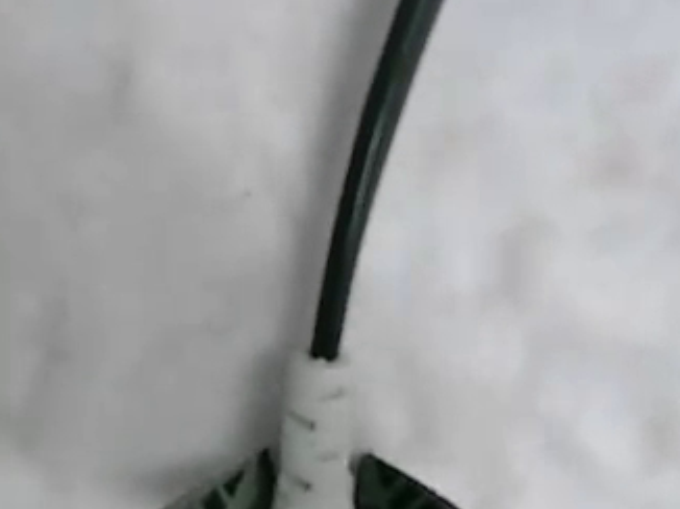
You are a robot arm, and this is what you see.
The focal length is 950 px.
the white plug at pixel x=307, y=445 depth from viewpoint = 11.9 centimetres
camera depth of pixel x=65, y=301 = 11.9 centimetres
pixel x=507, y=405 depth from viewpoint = 12.8 centimetres
